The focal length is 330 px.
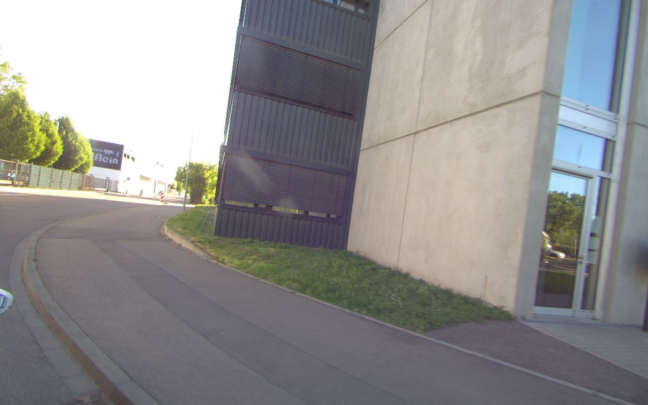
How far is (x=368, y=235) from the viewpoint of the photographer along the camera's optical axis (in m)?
10.3

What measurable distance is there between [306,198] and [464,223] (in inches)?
228

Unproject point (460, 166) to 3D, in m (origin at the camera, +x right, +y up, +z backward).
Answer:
(2.74, 0.88, -6.78)

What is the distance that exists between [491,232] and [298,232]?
21.6 feet

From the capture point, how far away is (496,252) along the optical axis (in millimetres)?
5638

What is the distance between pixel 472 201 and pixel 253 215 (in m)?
6.71

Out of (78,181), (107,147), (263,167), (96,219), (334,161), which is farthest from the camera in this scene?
(107,147)

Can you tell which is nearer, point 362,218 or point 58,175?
point 362,218

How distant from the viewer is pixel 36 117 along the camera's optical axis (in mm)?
29813

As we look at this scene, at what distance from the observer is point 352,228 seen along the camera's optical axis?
11465mm

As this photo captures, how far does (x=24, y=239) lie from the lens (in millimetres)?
8137

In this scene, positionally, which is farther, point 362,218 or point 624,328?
point 362,218

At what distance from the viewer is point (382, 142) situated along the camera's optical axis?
10228mm

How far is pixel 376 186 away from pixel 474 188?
408 cm

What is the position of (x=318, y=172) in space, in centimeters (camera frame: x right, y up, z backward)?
(-24, 127, -1117)

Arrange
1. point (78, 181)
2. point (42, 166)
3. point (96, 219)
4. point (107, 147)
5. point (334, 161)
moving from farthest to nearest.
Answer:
point (107, 147)
point (78, 181)
point (42, 166)
point (96, 219)
point (334, 161)

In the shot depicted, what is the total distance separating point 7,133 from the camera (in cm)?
2748

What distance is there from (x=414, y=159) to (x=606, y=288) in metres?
4.52

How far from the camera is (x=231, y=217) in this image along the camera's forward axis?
1046 centimetres

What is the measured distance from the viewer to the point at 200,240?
910cm

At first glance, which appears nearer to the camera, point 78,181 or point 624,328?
point 624,328

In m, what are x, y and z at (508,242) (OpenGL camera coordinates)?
(3.01, -0.49, -5.48)

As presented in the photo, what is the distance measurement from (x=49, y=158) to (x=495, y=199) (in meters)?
45.1
